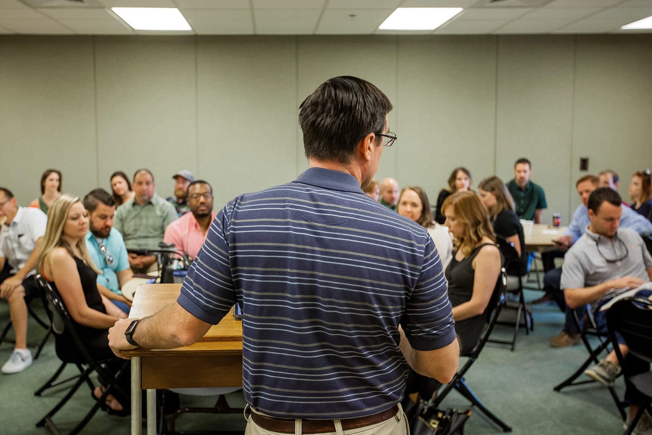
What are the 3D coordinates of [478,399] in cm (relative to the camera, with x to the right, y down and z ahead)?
(97, 116, 359)

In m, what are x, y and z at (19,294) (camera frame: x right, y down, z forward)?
(-2.43, 0.61, 4.23)

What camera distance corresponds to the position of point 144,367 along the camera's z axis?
1954 millimetres

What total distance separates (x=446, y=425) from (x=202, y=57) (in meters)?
6.02

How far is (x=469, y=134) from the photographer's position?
25.8 feet

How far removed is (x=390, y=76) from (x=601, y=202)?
450 cm

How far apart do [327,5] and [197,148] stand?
285cm

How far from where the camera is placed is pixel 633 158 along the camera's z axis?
317 inches

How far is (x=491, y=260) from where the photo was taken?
311cm

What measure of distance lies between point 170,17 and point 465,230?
4.42 meters

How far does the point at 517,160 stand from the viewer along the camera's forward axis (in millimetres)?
7828

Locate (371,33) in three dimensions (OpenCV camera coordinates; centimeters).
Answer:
(58, -239, 717)

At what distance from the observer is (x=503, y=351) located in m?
4.58

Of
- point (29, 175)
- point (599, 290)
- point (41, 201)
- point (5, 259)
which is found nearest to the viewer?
point (599, 290)

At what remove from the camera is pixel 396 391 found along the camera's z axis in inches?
49.6

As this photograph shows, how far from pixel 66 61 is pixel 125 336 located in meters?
7.02

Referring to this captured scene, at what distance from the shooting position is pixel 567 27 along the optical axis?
23.0ft

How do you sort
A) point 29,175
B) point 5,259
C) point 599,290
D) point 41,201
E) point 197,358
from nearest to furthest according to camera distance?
point 197,358
point 599,290
point 5,259
point 41,201
point 29,175

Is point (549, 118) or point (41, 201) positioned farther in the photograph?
point (549, 118)

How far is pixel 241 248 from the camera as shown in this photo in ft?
3.68

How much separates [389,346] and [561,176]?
7.56 metres

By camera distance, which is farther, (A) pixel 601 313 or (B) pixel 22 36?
(B) pixel 22 36

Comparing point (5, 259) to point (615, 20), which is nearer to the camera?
point (5, 259)
